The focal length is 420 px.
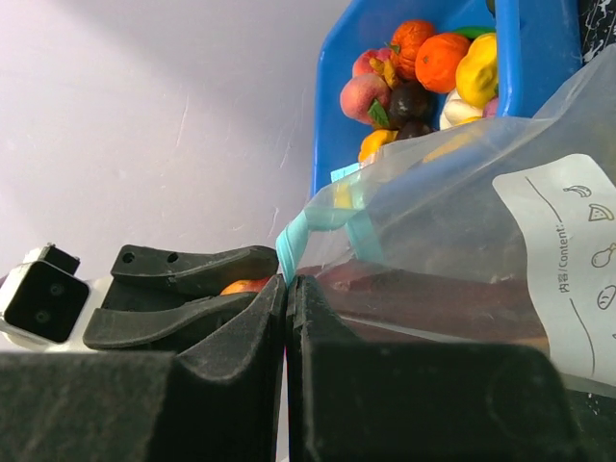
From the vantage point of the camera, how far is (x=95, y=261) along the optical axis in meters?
0.68

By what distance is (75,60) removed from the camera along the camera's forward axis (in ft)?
2.17

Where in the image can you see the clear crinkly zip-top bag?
[480,220]

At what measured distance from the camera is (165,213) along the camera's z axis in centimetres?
71.2

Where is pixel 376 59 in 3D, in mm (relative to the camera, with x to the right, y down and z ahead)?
(97, -242, 587)

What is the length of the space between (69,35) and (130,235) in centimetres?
32.9

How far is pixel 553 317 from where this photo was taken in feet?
0.58

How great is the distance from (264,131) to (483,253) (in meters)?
0.64

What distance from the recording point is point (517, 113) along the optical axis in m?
0.29

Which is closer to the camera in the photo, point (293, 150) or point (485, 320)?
point (485, 320)

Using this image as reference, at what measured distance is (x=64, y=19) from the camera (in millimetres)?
656

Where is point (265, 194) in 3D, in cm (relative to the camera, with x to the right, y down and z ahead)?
(-7.8, -6.6, 77.2)

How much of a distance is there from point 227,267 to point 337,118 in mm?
495

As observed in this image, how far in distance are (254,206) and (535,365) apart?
0.74 meters

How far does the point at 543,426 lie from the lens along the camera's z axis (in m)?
0.03

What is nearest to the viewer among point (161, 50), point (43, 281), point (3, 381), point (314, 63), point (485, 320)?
point (3, 381)

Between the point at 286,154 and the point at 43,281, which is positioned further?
the point at 286,154

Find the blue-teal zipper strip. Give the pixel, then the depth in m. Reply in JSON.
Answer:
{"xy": [294, 241], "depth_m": 0.145}

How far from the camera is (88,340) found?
0.777 ft
